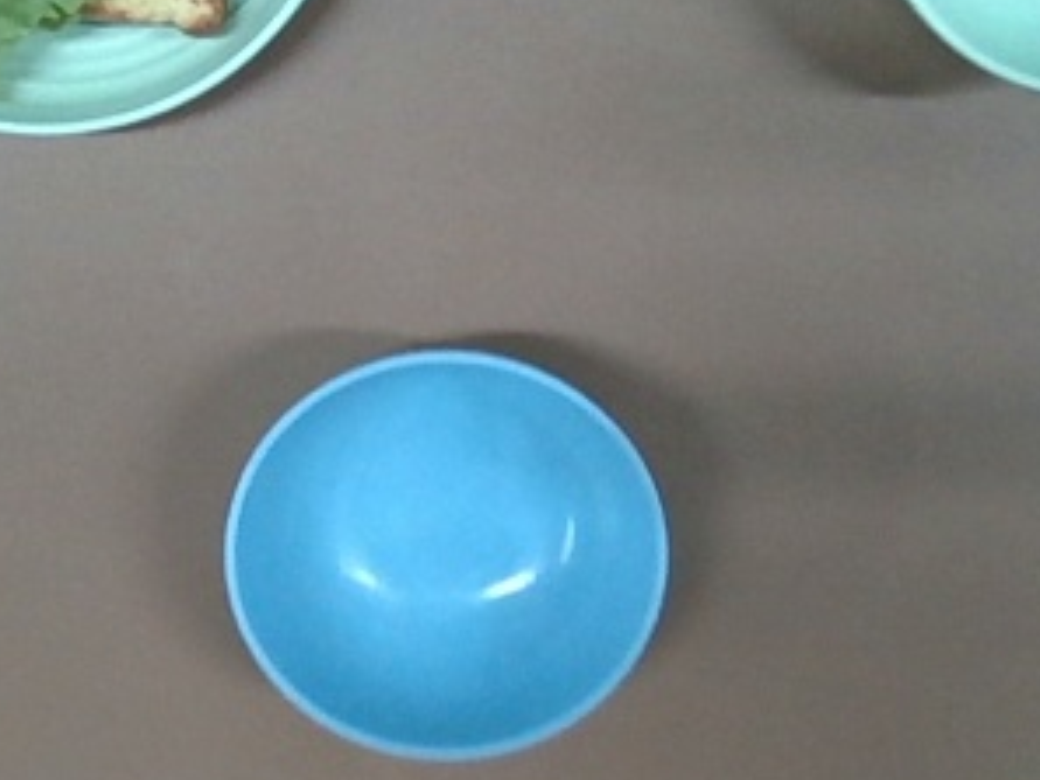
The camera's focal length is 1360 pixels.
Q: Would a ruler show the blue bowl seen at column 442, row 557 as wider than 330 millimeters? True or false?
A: False.
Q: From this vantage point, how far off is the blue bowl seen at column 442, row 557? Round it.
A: ~46 centimeters.
